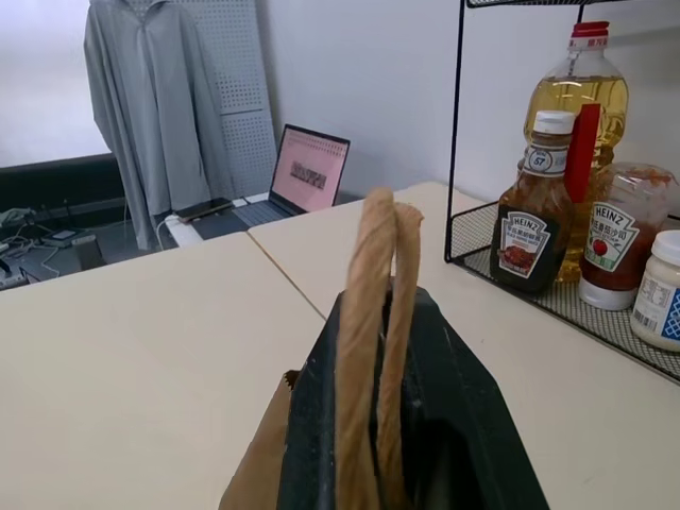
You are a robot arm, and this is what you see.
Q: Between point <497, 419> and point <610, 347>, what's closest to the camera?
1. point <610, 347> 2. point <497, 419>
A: 2.
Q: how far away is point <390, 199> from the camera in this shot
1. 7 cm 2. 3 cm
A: 1.
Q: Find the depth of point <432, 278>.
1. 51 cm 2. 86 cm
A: 1.
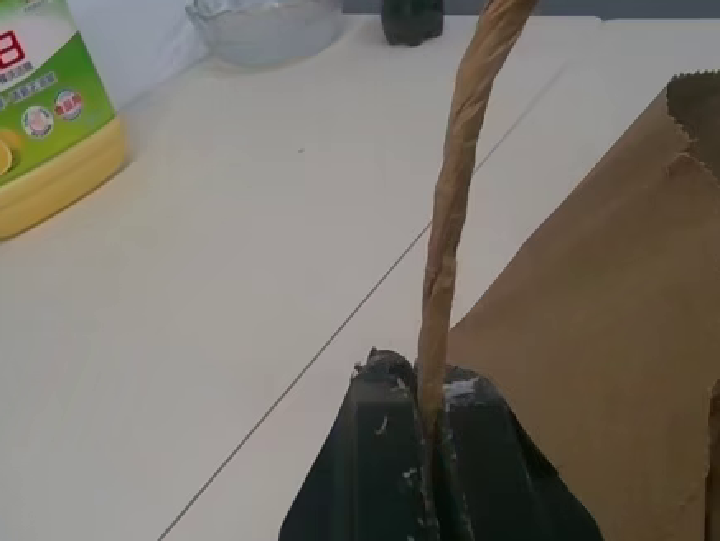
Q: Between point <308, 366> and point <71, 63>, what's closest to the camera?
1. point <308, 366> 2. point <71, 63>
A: 1.
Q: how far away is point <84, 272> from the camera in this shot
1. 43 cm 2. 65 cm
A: 1.
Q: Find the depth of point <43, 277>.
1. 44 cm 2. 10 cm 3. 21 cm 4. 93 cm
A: 1.
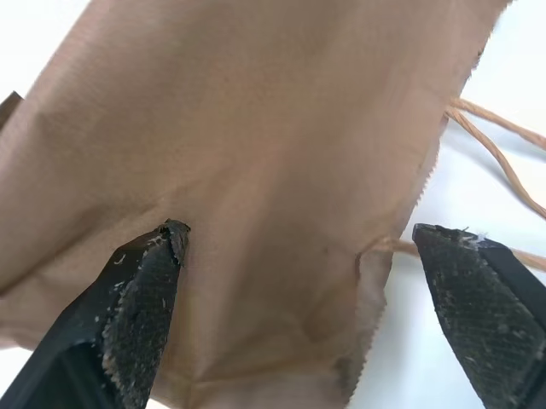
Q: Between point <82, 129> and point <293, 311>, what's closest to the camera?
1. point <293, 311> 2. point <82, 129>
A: 2.
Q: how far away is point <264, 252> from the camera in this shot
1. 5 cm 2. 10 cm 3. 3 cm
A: 2.
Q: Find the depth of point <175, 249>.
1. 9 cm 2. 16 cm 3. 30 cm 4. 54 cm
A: 1.
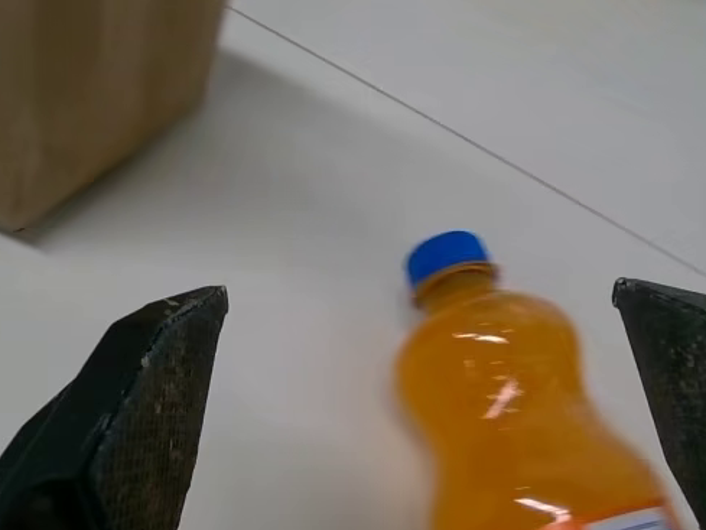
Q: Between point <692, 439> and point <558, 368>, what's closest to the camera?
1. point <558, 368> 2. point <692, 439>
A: 2.
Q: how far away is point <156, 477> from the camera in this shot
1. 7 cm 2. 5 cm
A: 1.
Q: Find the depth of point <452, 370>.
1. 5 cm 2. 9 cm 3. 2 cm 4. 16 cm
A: 4.
